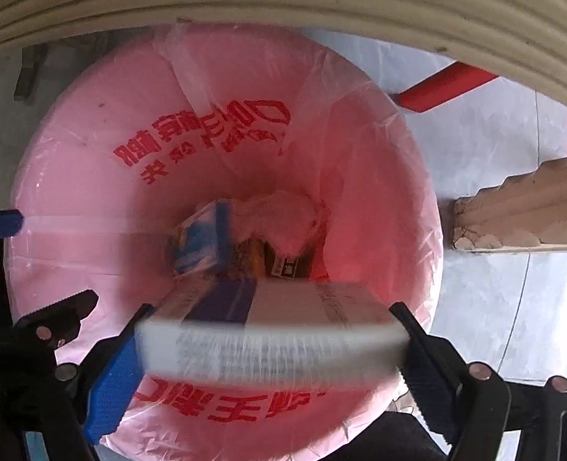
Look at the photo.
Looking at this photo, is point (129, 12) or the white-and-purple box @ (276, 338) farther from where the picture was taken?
white-and-purple box @ (276, 338)
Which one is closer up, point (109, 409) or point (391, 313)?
point (109, 409)
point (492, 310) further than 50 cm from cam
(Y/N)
N
